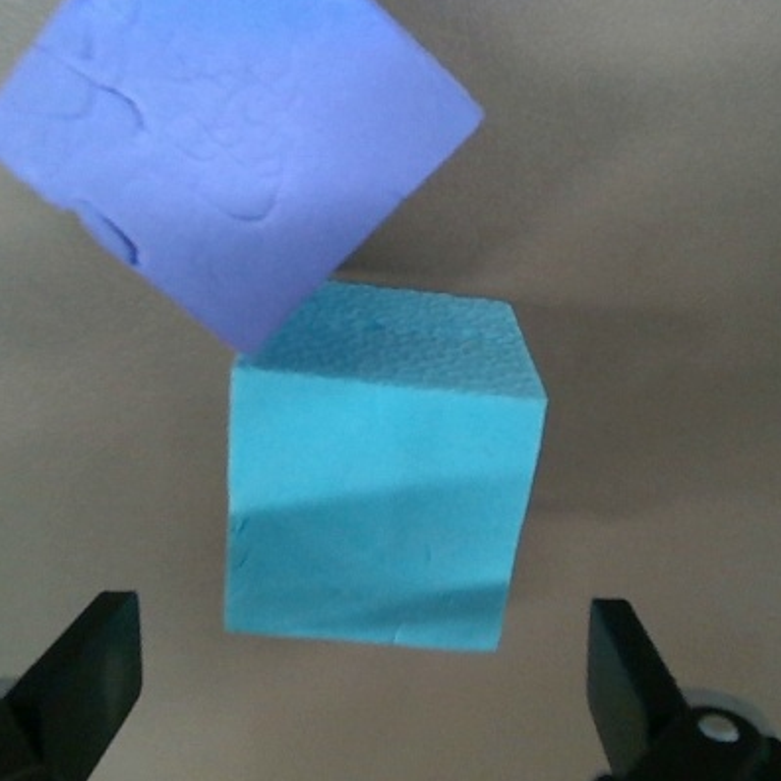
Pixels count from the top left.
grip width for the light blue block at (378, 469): 5.6 centimeters
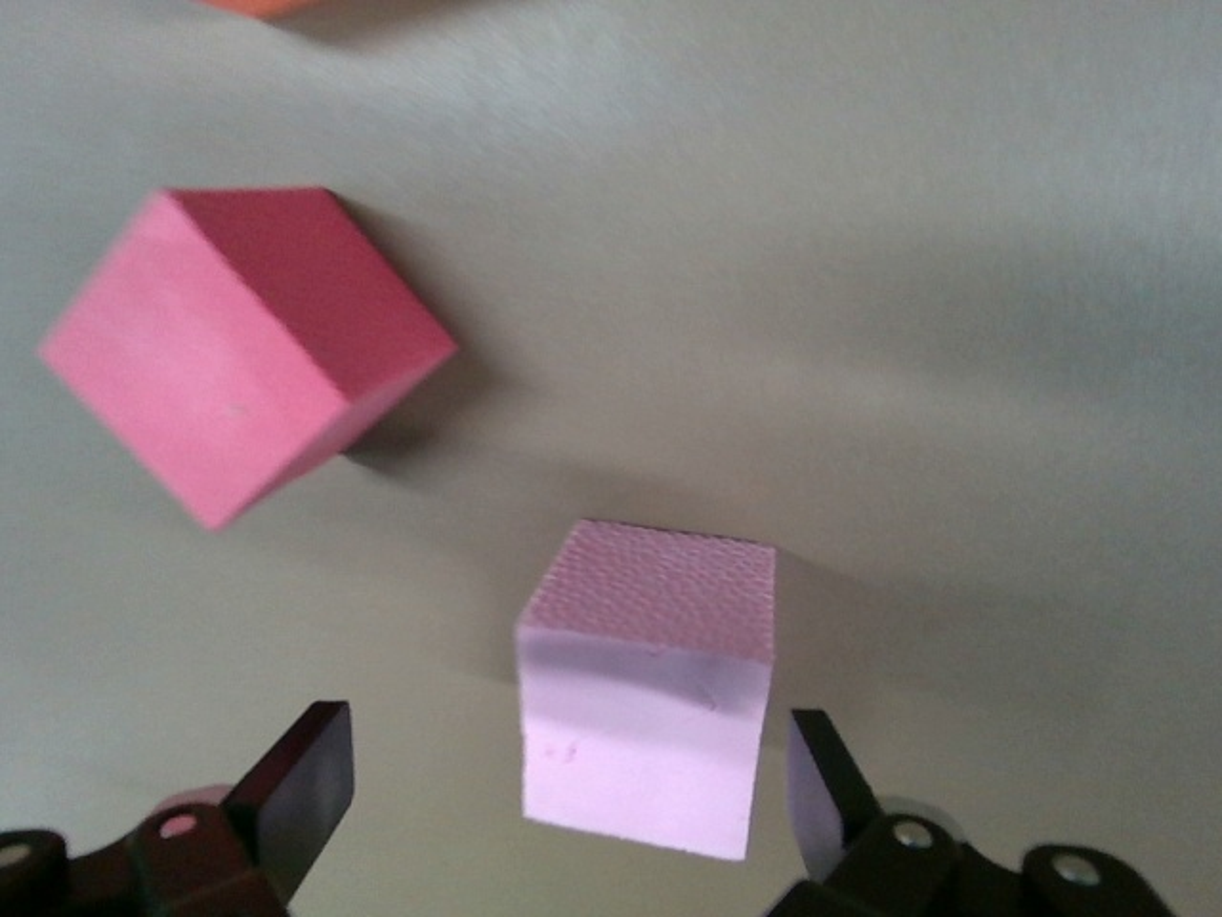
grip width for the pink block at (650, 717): 6.0 centimeters
